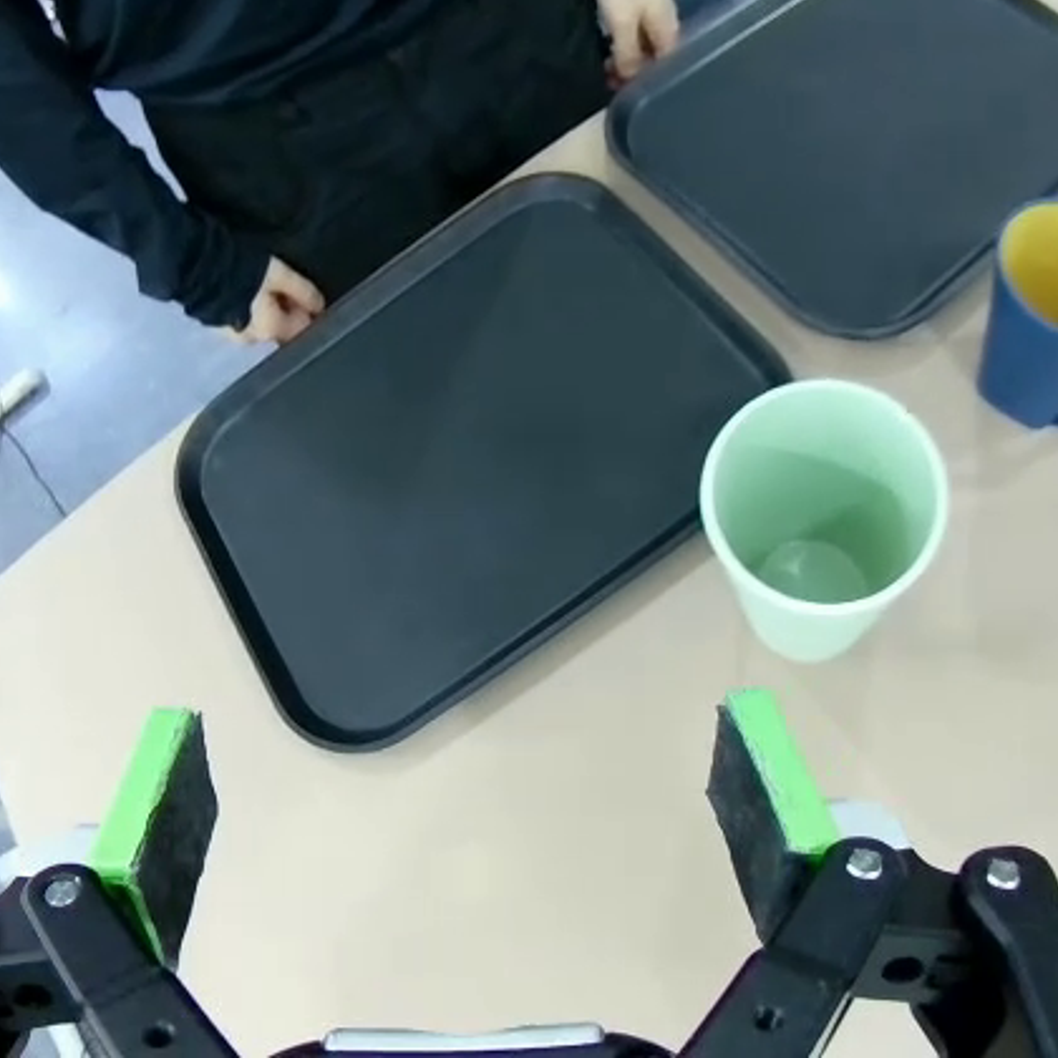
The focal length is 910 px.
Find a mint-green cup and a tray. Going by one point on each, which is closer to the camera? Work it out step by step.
Mint-green cup: at (824, 492), depth ≈ 39.0 cm
Tray: at (444, 472), depth ≈ 53.1 cm
Compare the depths: 39.0 < 53.1
Closer: mint-green cup
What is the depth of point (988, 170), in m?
0.492
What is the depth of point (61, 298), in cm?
198.6
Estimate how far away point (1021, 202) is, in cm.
47.7
